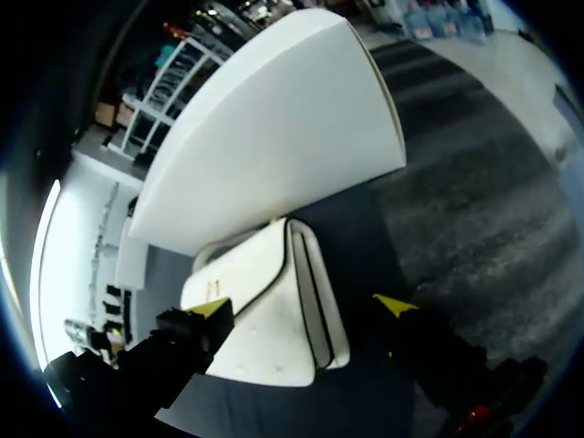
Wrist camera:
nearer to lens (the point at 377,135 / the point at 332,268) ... The point at 377,135.
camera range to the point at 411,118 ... 169 mm.
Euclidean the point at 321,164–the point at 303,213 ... 67 mm.
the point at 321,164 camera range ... 164 mm.
